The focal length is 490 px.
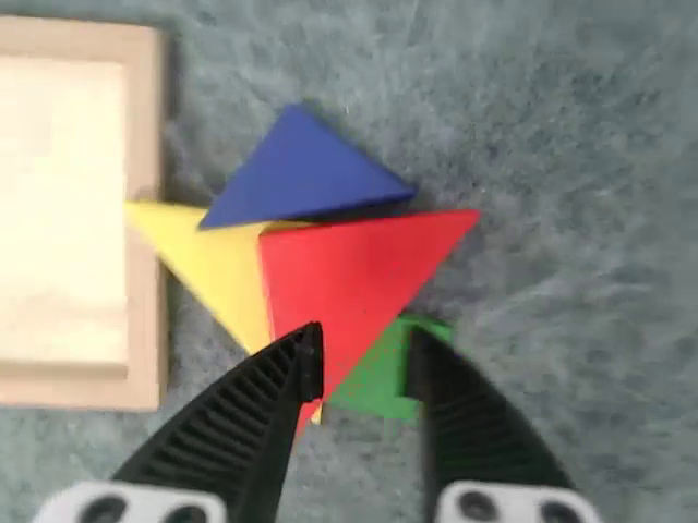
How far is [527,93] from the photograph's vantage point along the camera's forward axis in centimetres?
16.1

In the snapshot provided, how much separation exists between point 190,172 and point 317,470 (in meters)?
0.12

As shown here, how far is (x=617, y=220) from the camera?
170mm

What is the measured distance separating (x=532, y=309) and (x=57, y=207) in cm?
16.5

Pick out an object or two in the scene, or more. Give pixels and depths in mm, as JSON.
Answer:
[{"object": "red triangle", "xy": [350, 277], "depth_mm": 154}, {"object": "dark blue triangle", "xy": [300, 168], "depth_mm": 157}, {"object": "yellow triangle", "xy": [214, 268], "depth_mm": 160}]

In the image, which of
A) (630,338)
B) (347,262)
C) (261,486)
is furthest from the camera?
(630,338)

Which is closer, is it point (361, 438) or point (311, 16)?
point (311, 16)

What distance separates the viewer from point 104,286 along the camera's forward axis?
16.8 centimetres

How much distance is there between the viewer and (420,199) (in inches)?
6.62

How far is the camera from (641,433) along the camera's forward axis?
0.18 m

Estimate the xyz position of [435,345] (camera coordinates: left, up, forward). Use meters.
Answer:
(-0.022, -0.021, 0.116)

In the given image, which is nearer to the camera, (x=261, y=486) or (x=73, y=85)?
(x=261, y=486)

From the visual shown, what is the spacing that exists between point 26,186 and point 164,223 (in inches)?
1.94

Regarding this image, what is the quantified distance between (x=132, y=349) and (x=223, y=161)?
0.07 metres

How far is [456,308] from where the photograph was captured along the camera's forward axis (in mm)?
175

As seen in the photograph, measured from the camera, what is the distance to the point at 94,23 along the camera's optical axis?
151mm

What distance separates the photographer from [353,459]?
185mm

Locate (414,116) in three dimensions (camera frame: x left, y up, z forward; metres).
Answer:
(-0.023, 0.046, 0.162)
